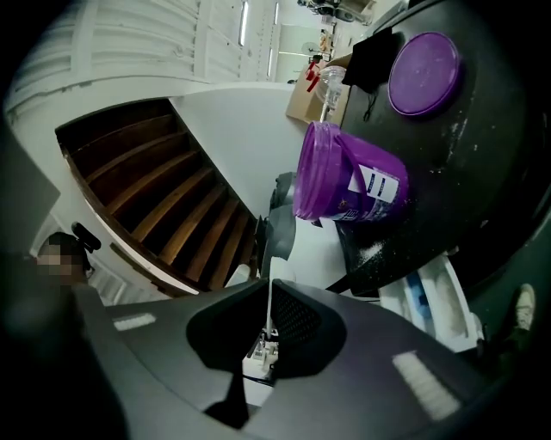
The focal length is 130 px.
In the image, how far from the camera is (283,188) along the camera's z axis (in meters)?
1.10

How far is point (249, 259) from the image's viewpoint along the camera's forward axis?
1.63m

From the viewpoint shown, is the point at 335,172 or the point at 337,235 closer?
the point at 335,172

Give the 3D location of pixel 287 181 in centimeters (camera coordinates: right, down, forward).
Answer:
(11.9, -30.2, 113.1)

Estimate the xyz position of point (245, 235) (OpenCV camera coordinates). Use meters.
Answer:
(-0.392, 0.272, 1.795)

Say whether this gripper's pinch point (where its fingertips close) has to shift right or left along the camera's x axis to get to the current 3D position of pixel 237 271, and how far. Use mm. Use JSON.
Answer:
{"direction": "left", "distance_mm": 55}

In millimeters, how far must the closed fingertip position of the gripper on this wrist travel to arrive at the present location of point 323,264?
438

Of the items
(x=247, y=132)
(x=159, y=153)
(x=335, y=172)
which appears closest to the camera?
(x=335, y=172)

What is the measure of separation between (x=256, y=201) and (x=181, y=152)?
1.14m

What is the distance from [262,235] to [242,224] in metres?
1.17

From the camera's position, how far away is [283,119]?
1.15 metres

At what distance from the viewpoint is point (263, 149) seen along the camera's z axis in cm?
135.5

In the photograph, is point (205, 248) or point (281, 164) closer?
point (205, 248)

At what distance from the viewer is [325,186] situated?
14.4cm

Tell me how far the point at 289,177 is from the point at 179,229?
111.9 centimetres

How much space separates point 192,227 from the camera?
107.5 centimetres

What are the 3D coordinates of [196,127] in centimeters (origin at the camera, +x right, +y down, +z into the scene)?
(-88.4, -101.5, 120.0)

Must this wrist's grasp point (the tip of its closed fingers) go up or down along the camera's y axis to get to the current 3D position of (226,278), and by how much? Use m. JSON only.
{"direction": "down", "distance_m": 0.598}

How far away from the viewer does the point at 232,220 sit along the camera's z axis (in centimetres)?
164.4

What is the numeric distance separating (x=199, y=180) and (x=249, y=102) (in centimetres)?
95.9

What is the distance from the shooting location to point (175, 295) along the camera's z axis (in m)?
1.18

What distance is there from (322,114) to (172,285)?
1969 millimetres

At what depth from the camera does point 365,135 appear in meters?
0.27

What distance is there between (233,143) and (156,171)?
0.85 metres

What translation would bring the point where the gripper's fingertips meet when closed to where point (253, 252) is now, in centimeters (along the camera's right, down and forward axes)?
(-27.1, 45.1, 163.9)

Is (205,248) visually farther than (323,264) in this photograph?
Yes

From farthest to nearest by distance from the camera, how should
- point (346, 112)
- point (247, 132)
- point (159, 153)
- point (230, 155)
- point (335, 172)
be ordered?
1. point (230, 155)
2. point (247, 132)
3. point (159, 153)
4. point (346, 112)
5. point (335, 172)
